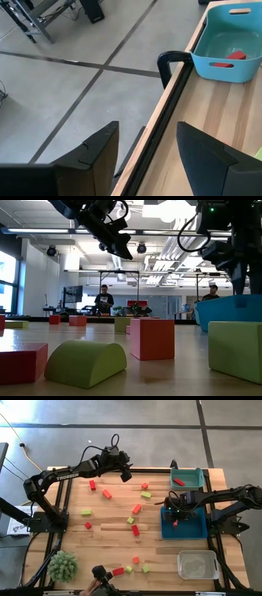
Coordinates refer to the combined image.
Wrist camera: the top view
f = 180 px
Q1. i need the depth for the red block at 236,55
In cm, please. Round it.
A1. Approximately 40 cm.

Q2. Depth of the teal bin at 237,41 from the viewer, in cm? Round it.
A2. It's roughly 45 cm from the lens.

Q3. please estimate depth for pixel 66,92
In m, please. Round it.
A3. 2.06 m.

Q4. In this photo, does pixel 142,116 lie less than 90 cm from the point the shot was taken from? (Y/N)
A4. N

